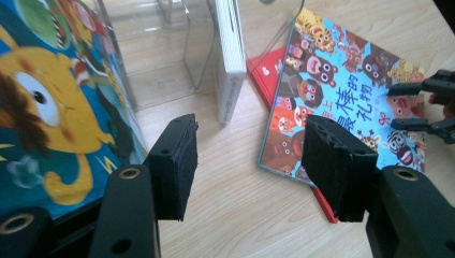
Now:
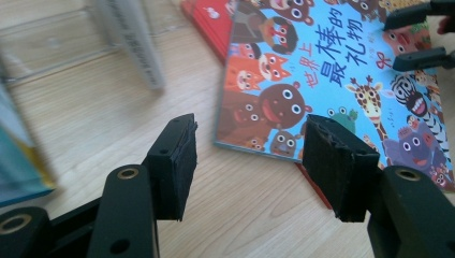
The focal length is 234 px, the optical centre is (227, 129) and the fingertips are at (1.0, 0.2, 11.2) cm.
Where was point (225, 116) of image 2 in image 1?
[268, 148]
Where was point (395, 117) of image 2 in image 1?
[387, 163]
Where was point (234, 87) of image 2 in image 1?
[276, 129]
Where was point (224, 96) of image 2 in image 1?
[268, 134]
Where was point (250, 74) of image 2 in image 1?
[287, 120]
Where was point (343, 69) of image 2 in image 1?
[353, 123]
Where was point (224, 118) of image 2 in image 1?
[267, 150]
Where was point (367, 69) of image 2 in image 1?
[371, 124]
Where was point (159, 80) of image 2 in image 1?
[228, 115]
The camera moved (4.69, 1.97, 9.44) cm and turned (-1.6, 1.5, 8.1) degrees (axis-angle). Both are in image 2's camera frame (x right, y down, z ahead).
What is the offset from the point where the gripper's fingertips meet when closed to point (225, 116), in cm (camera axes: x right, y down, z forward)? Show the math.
Same point in image 1: (268, 148)
Lens distortion: small
Corrected for the turn = (268, 148) rotated by (1.6, -1.5, -8.1) degrees = (263, 136)
Shift in x = 263 - 225 = 38 px
Pixels from centre = 263 - 227 = 36 px
Depth = (focal length * move right - pixels from centre * move ahead) / shift = (234 * 4.69 - 36 * 9.44) / 38 = (1097.46 - 339.84) / 38 = 757.62 / 38 = 19.9 cm
Right of the camera = (x - centre x) * depth / focal length = (225 - 227) * 19.9 / 234 = -0.2 cm
Down from the camera = (y - centre y) * depth / focal length = (116 - 129) * 19.9 / 234 = -1.1 cm
Offset = (right, down, depth) - fingertips = (-0.2, -1.1, 19.9) - (1.0, 0.2, 11.2) = (-1.2, -1.3, 8.7) cm
Between the fingers? no
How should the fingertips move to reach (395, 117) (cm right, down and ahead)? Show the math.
Same point in image 1: (387, 163)
Lens distortion: small
Corrected for the turn = (387, 163) rotated by (1.6, -1.5, -8.1) degrees = (380, 134)
Shift in y = 134 - 117 = 17 px
Pixels from centre = 134 - 129 = 5 px
Depth = (focal length * move down - pixels from centre * move ahead) / shift = (234 * 1.97 - 5 * 9.44) / 17 = (460.98 - 47.2) / 17 = 413.78 / 17 = 24.3 cm
Right of the camera ≈ 17.6 cm
Down from the camera ≈ -1.2 cm
Offset = (right, down, depth) - fingertips = (17.6, -1.2, 24.3) - (1.0, 0.2, 11.2) = (16.6, -1.4, 13.1) cm
Between the fingers? no
